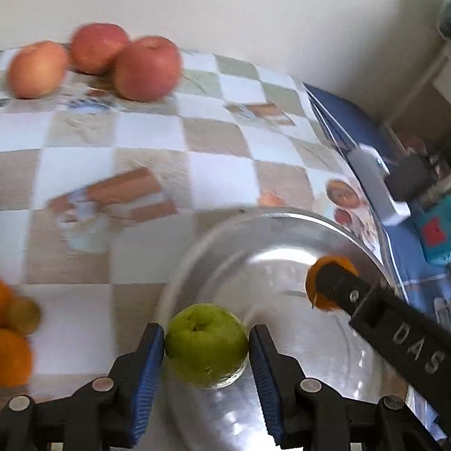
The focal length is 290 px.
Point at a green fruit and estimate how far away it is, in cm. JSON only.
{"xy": [207, 347], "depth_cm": 11.2}
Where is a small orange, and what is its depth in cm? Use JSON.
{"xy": [6, 359], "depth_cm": 12.3}
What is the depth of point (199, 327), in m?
0.117
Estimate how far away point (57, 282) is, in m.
0.178
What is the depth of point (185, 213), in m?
0.226
